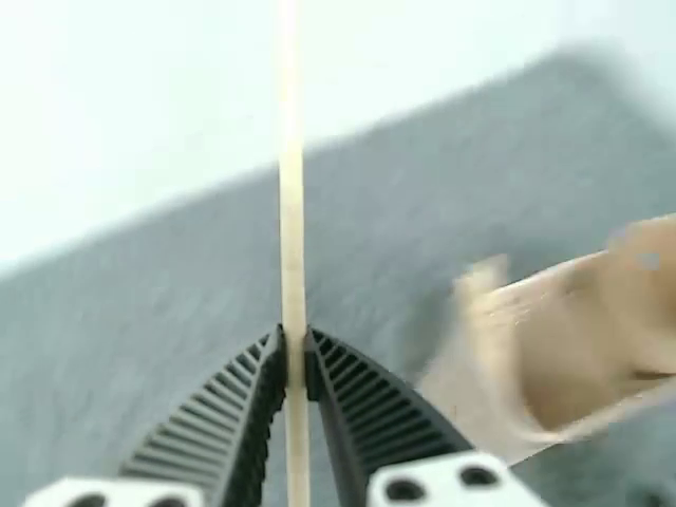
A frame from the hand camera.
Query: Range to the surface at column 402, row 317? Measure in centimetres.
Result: 36.3 centimetres
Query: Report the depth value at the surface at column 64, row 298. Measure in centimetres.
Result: 37.5 centimetres
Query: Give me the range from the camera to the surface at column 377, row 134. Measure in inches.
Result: 17.8 inches
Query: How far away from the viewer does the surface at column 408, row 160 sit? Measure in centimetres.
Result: 43.8 centimetres
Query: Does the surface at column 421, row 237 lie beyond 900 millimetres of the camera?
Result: no
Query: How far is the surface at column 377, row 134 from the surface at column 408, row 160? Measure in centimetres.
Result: 4.1 centimetres
